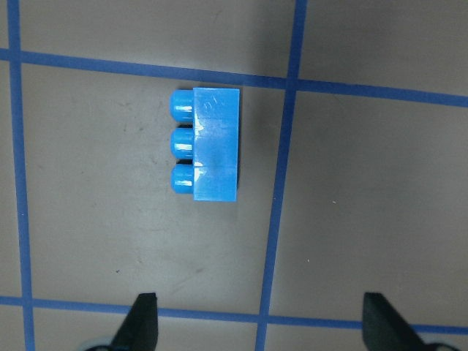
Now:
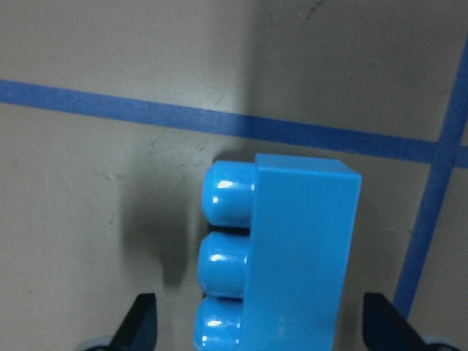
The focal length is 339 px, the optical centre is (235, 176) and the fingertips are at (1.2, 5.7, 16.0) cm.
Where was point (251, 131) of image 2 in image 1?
[193, 77]
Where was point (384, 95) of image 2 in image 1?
[257, 55]
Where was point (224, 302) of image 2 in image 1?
[183, 163]
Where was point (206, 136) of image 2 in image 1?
[170, 80]
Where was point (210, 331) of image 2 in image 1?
[178, 178]
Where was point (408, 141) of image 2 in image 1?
[272, 78]
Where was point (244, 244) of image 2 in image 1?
[191, 131]
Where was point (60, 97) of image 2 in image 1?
[96, 64]
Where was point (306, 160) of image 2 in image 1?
[220, 89]
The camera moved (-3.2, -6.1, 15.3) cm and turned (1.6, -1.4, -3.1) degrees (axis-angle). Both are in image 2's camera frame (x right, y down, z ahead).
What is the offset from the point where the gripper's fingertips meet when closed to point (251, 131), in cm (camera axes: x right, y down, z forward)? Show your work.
In image 1: (193, 77)
Lens distortion: small
Without the rotation = (193, 77) rotated by (-1.6, 1.4, 3.1) degrees = (207, 86)
Shift in y = 86 - 131 = -45 px
Pixels from centre = 86 - 176 = -90 px
Depth = (focal length · move down - pixels from centre · move ahead) / shift = (339 · (-6.1) - (-90) · 15.3) / (-45) = (-2067.9 - (-1377)) / (-45) = -690.9 / (-45) = 15.4 cm
Right of the camera = (x - centre x) · depth / focal length = (251 - 235) · 15.4 / 339 = 0.7 cm
Down from the camera = (y - centre y) · depth / focal length = (131 - 176) · 15.4 / 339 = -2.0 cm
Offset = (right, down, depth) - fingertips = (0.7, -2.0, 15.4) - (1.2, 5.7, 16.0) = (-0.5, -7.7, -0.6) cm
Between the fingers? no
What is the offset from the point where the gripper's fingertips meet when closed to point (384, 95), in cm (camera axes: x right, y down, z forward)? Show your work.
In image 1: (257, 55)
Lens distortion: small
Without the rotation = (257, 55) rotated by (-1.6, 1.4, 3.1) degrees = (271, 67)
Shift in x = 271 - 384 = -113 px
Pixels from centre = 271 - 235 = 36 px
Depth = (focal length · move right - pixels from centre · move ahead) / shift = (339 · (-3.2) - 36 · 15.3) / (-113) = (-1084.8 - 550.8) / (-113) = -1635.6 / (-113) = 14.5 cm
Right of the camera = (x - centre x) · depth / focal length = (384 - 235) · 14.5 / 339 = 6.4 cm
Down from the camera = (y - centre y) · depth / focal length = (95 - 176) · 14.5 / 339 = -3.5 cm
Offset = (right, down, depth) - fingertips = (6.4, -3.5, 14.5) - (1.2, 5.7, 16.0) = (5.2, -9.2, -1.5) cm
Between the fingers? no
